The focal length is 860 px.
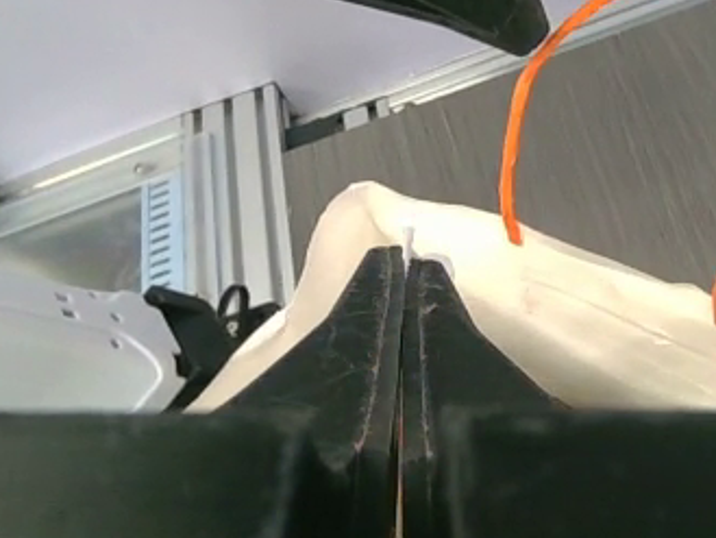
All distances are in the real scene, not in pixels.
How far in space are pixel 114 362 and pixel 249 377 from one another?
0.142m

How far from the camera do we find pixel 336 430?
77mm

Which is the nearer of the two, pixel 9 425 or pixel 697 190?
pixel 9 425

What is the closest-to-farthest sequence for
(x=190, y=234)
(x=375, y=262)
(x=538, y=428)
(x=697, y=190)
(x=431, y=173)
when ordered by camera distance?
(x=538, y=428), (x=375, y=262), (x=697, y=190), (x=431, y=173), (x=190, y=234)

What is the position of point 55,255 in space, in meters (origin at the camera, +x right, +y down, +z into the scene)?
(-0.256, -0.013, 0.746)

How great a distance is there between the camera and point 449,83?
0.695m

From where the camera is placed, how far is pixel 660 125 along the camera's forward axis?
578 mm

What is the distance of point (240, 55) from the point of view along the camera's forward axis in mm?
702

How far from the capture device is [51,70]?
2.259 ft

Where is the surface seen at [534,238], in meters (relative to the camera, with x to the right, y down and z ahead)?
(0.060, -0.011, 0.288)

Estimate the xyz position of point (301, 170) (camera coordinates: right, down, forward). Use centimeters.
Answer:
(-4.4, -7.9, 68.1)

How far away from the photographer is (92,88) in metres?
0.712

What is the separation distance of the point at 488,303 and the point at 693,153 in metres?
0.314

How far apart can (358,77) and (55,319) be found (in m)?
0.413

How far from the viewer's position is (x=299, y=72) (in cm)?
72.8

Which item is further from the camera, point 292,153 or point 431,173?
point 292,153

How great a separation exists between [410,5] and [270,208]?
45.2 centimetres

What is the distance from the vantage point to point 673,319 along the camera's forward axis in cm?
26.2

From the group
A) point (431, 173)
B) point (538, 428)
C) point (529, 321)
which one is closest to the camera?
point (538, 428)

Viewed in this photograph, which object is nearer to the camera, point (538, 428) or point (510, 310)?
point (538, 428)

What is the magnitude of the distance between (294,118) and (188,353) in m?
0.361

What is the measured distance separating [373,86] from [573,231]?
25.8 centimetres

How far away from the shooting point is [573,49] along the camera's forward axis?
633 millimetres
